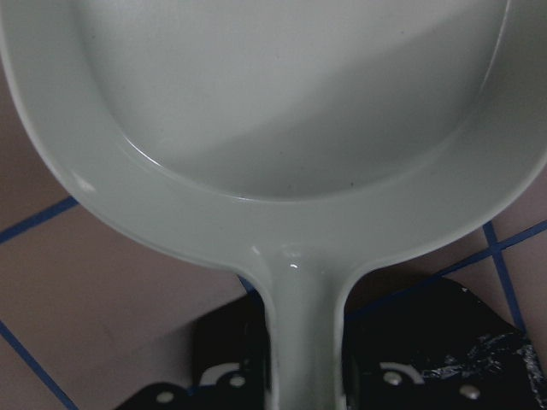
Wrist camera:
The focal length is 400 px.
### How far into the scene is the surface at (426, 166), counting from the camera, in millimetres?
195 mm

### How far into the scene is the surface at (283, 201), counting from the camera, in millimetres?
203 mm

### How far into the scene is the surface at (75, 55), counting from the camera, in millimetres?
176 mm

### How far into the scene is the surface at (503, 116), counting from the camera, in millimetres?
178 mm

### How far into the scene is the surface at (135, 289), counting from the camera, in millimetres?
386 mm

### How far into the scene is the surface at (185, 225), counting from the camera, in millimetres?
167 mm

